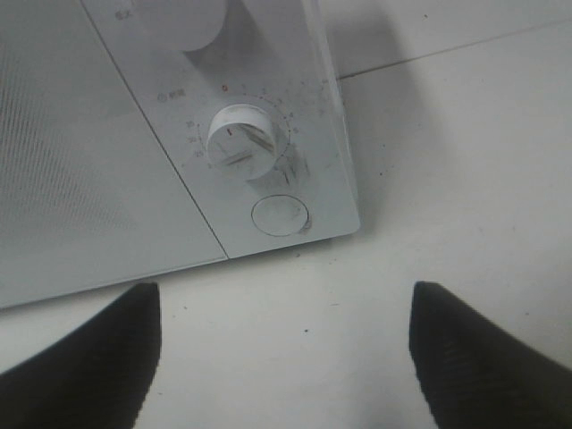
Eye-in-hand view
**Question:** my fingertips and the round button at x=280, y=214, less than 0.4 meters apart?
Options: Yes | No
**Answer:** Yes

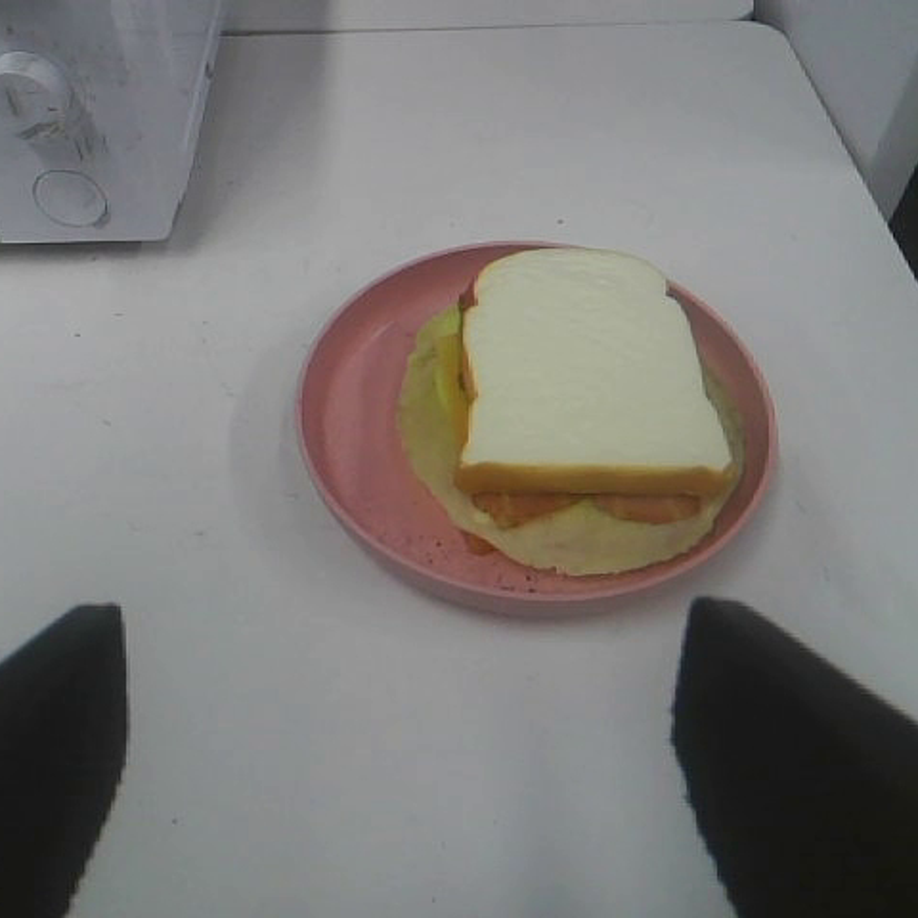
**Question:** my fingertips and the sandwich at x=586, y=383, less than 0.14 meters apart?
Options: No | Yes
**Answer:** No

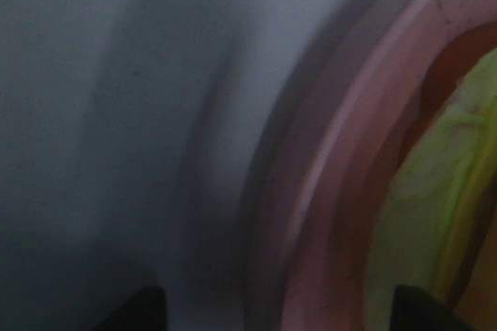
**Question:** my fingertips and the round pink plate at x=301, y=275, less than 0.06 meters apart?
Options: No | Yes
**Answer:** Yes

